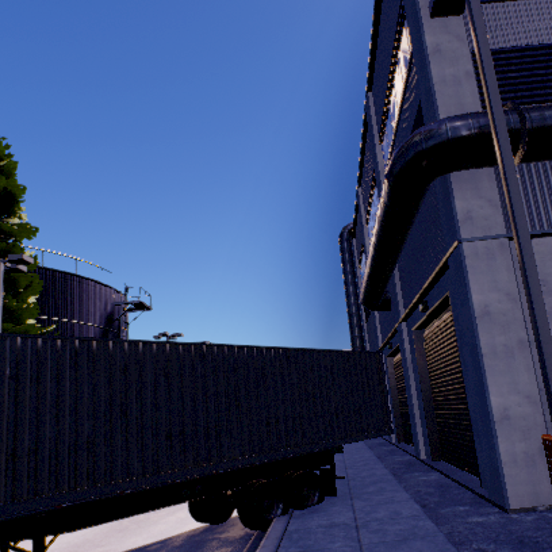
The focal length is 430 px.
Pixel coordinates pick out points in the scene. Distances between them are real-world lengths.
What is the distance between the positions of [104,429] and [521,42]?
11.5 meters

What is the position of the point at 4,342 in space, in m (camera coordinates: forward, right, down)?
(6.47, -3.68, 0.98)

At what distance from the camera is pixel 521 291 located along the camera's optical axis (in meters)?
8.00

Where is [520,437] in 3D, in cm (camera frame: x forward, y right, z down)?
(701, 440, 291)

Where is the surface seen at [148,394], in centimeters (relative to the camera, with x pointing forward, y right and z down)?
(751, -211, 205)

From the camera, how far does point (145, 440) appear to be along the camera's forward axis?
285 inches

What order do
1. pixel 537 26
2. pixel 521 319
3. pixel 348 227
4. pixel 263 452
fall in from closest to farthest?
pixel 521 319, pixel 263 452, pixel 537 26, pixel 348 227

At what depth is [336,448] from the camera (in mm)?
10419

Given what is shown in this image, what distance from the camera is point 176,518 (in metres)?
10.7

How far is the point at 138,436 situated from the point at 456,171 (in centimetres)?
737

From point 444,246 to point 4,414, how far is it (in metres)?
8.94

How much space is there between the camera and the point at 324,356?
10.7m

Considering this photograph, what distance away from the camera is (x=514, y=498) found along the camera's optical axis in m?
6.72

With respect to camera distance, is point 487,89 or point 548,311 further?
point 548,311

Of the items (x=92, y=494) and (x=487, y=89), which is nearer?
(x=92, y=494)

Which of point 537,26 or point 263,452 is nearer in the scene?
point 263,452

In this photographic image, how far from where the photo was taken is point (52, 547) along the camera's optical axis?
958 cm

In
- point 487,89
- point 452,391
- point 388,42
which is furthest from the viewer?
point 388,42

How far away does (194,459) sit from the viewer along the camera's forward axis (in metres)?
7.63

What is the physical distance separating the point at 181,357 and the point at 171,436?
1.40 metres

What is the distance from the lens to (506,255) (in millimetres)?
8055

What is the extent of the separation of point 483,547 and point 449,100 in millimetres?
8461

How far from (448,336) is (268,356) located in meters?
5.27
